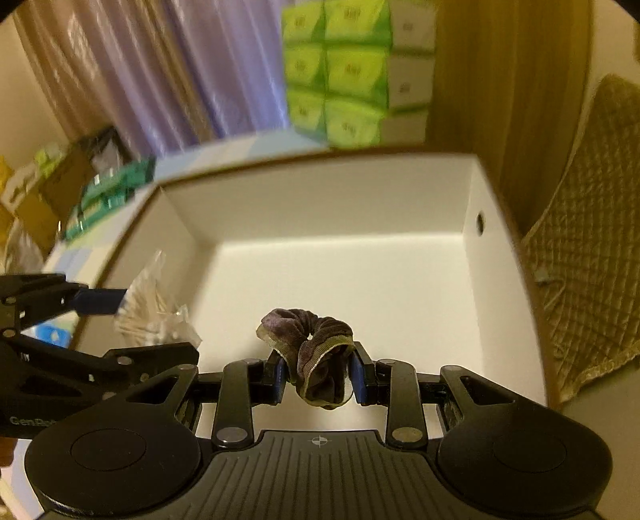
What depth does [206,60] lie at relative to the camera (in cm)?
105.4

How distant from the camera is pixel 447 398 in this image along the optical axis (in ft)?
0.25

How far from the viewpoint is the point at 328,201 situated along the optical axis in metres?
0.30

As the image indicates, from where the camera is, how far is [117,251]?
0.815 feet

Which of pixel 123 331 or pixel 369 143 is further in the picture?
pixel 369 143

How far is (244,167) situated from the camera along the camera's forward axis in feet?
0.91

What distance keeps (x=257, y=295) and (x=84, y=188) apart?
65.0cm

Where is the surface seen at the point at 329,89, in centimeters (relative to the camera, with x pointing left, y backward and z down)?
(-1.6, -39.0, -28.6)

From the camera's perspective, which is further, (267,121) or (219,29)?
(267,121)

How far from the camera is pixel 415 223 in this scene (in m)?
0.31

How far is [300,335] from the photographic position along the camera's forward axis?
12.5cm

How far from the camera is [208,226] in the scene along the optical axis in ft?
1.15

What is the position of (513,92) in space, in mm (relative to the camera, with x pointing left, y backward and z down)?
(-394, -422, -375)

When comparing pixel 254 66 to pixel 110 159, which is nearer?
pixel 254 66

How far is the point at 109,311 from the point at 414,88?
0.41m

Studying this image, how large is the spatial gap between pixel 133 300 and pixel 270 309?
0.16 m

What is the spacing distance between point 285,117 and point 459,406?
59.61 inches

